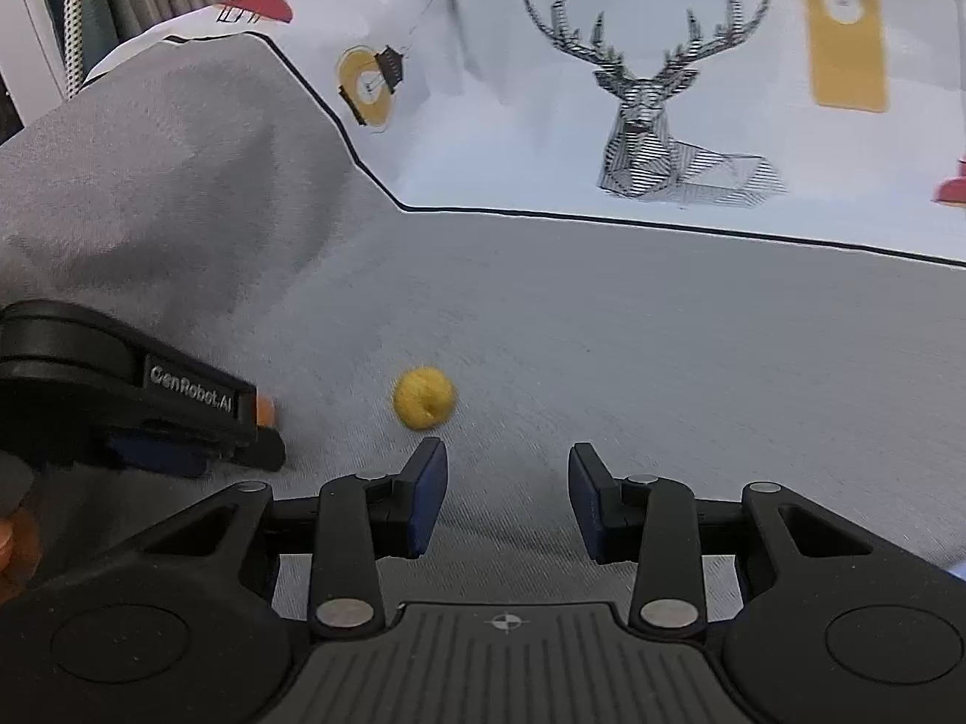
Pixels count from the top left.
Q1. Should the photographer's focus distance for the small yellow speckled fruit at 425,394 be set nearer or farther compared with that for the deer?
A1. nearer

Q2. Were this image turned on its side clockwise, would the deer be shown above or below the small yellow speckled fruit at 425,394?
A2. below

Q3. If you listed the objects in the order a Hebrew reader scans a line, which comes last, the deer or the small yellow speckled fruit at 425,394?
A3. the small yellow speckled fruit

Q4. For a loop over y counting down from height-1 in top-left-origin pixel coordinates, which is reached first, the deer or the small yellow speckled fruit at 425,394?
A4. the small yellow speckled fruit

